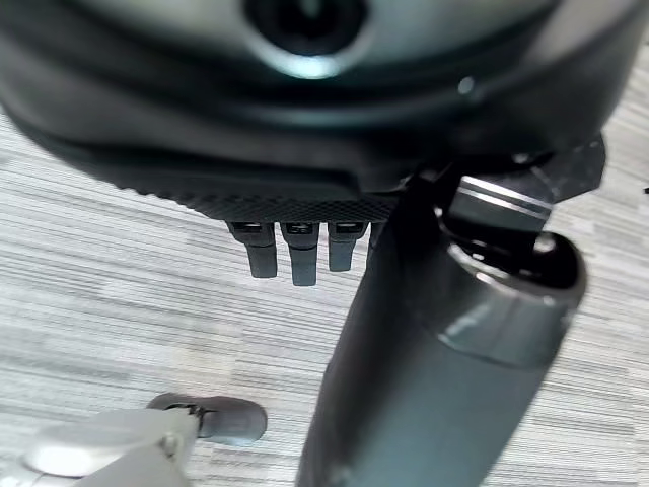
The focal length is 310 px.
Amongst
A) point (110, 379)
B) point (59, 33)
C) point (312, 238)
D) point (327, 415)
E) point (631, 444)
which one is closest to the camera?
point (59, 33)

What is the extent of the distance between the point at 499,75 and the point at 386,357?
0.053 metres

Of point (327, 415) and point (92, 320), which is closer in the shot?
point (327, 415)

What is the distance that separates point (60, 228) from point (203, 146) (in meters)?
0.615

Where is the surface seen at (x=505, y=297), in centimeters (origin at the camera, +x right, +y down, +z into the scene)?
(2.7, 0.7, 4.9)

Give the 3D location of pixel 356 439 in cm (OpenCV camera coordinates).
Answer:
(0.4, 4.4, 7.3)

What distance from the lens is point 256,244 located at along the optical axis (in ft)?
0.423

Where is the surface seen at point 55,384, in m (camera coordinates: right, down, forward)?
(-0.438, 0.198, 0.470)

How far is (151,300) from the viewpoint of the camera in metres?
0.515

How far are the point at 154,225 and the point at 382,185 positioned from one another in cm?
57.0

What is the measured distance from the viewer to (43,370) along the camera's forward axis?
468 mm

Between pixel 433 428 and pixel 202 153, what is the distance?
6.9 cm

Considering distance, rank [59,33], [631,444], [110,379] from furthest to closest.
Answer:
[631,444] → [110,379] → [59,33]

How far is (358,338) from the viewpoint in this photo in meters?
0.071

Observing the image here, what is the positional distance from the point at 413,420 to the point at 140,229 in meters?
0.588

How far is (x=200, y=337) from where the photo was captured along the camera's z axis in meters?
0.525

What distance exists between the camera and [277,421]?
53.2 centimetres

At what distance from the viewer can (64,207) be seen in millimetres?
503

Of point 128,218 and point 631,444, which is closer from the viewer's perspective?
point 128,218

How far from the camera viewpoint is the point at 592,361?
0.771 m

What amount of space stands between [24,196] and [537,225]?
702 mm

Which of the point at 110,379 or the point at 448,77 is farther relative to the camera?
the point at 110,379

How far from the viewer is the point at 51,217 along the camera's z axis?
49.6 cm
